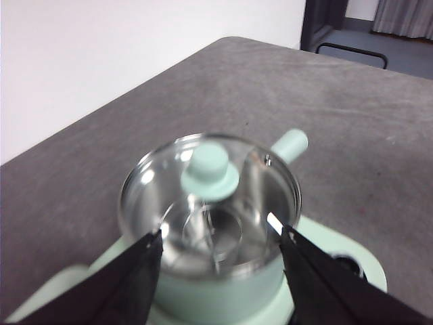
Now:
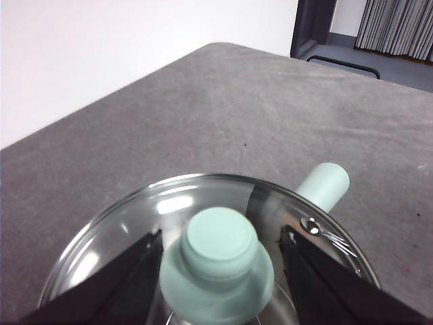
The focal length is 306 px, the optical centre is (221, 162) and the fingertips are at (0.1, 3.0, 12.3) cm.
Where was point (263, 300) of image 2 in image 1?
[231, 188]
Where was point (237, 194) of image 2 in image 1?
[228, 146]
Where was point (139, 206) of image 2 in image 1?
[172, 152]
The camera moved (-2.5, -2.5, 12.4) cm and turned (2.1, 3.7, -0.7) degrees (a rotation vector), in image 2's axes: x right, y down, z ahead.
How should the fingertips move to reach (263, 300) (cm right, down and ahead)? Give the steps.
In image 1: (231, 188)
Lens distortion: small
Without the rotation = (231, 188) rotated by (-2.1, -3.7, 0.7) degrees = (211, 199)
Parallax in y = 199 - 300 = -101 px
Pixels from centre = 199 - 162 = 37 px
Depth = (focal length * move down - pixels from centre * move ahead) / parallax = (306 * (-2.5) - 37 * 12.4) / (-101) = (-765 - 458.8) / (-101) = -1223.8 / (-101) = 12.1 cm
Right of the camera = (x - centre x) * depth / focal length = (263 - 221) * 12.1 / 306 = 1.7 cm
Down from the camera = (y - centre y) * depth / focal length = (300 - 162) * 12.1 / 306 = 5.5 cm
From the fingertips = (right, down, depth) - fingertips = (1.7, 5.5, 12.1) - (0.1, 3.0, 12.3) = (1.6, 2.5, -0.2) cm
Is that point where the fingertips would close? no
